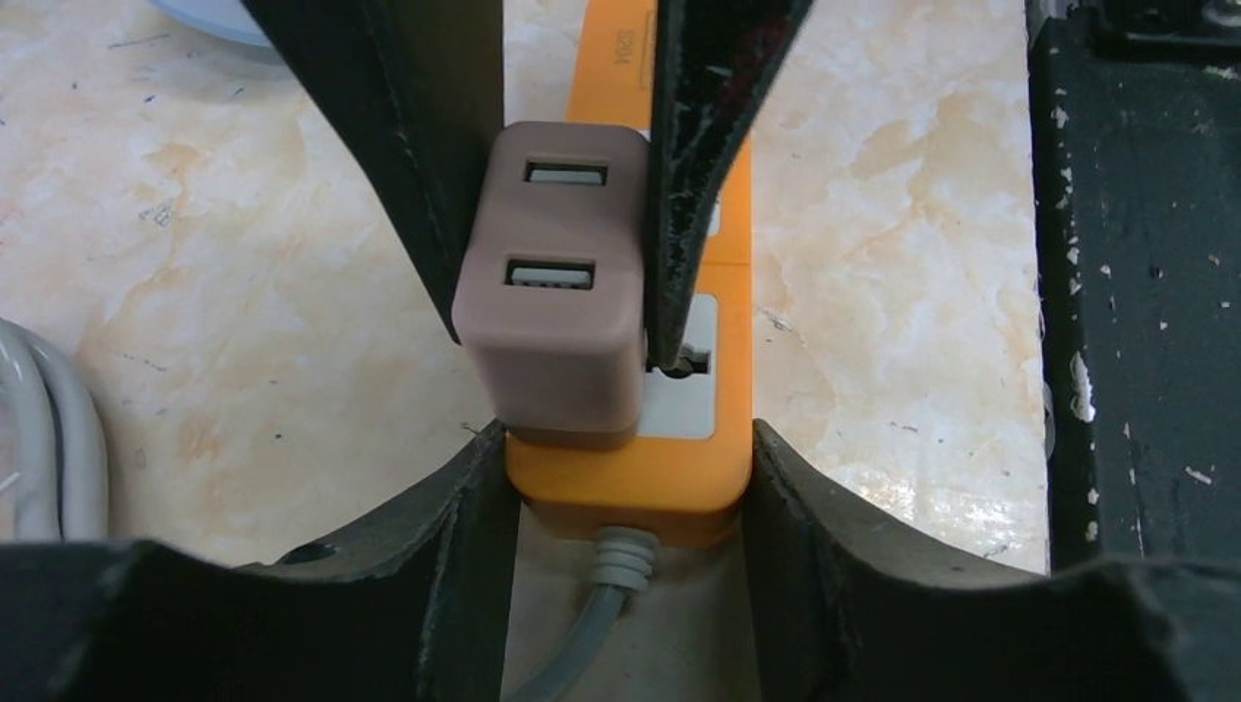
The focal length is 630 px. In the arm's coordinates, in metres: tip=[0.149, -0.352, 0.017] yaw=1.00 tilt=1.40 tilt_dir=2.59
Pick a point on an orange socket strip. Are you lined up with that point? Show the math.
Orange socket strip: at (660, 486)
Going straight down, the gripper lands at: (630, 433)
Offset right in the picture ≈ 0.009 m
Offset up in the picture ≈ -0.021 m
Picture right, in the arm's axes = (cos(yaw), sin(yaw)) = (cos(1.00), sin(1.00)) = (0.540, 0.841)
Picture up, in the arm's axes = (-sin(yaw), cos(yaw)) = (-0.841, 0.540)
Move = offset right · picture right + offset up · picture up = 0.009 · (0.540, 0.841) + (-0.021) · (-0.841, 0.540) = (0.023, -0.004) m
New position = tip + move = (0.149, -0.352) + (0.023, -0.004) = (0.172, -0.356) m
Length of the move = √(0.023² + (-0.004)²) = 0.023 m
Lined up (within 0.02 m)? 0.023 ≥ 0.02, so no
